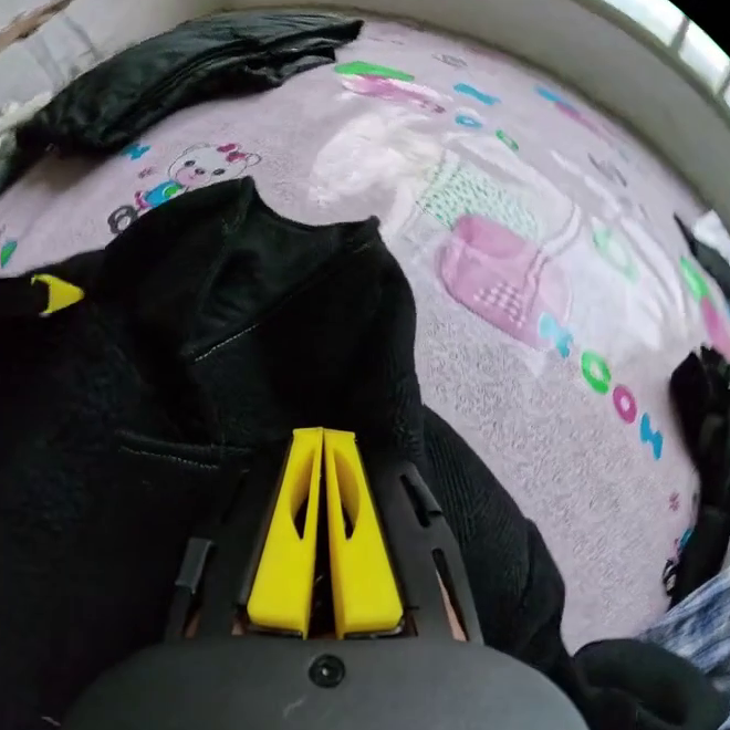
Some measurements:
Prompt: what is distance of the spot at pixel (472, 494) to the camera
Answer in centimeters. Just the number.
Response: 14.0

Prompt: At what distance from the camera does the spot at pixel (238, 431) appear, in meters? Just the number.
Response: 0.162

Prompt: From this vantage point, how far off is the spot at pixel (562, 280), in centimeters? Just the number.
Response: 29.1

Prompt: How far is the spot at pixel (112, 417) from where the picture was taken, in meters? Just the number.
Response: 0.152

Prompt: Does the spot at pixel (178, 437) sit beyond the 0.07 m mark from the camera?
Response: Yes

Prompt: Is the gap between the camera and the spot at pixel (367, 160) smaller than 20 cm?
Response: No

